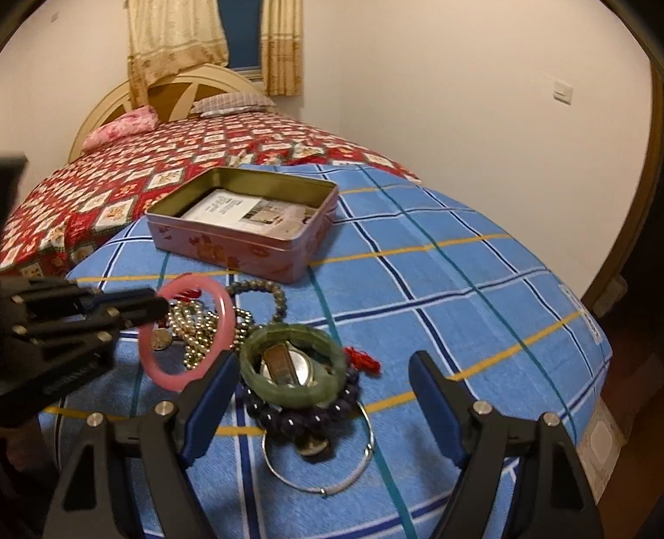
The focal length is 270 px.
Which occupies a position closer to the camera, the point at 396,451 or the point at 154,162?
the point at 396,451

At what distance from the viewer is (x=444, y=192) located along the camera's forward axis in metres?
1.436

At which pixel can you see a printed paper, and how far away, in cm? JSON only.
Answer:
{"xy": [242, 209], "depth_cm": 33.9}

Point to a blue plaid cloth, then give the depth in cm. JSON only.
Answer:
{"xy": [459, 292], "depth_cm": 23.9}

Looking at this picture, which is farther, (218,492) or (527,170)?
(527,170)

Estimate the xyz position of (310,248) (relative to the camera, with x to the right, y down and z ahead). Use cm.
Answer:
(-2.0, -2.1, 25.4)

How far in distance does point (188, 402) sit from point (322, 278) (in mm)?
185

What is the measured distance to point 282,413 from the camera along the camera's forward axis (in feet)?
0.410

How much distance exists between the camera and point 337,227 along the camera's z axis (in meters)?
0.325

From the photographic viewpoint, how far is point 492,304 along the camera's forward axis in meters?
0.224

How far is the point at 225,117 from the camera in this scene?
57.37 inches

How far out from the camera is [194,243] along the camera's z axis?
244 millimetres

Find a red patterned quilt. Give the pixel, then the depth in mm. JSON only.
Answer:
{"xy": [112, 192], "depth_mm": 429}

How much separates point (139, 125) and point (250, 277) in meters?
1.873

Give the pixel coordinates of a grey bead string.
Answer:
(280,299)

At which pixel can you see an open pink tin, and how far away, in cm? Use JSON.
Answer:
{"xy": [242, 248], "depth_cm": 23.0}

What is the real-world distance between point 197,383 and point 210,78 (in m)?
2.359

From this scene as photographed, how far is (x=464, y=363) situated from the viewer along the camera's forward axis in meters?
0.177

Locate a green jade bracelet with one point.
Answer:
(325, 387)

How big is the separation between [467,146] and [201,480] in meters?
1.540

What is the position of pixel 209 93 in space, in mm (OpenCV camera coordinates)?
(-960, -1440, 1626)

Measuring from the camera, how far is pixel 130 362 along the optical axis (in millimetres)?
151

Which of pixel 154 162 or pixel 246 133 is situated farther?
pixel 246 133
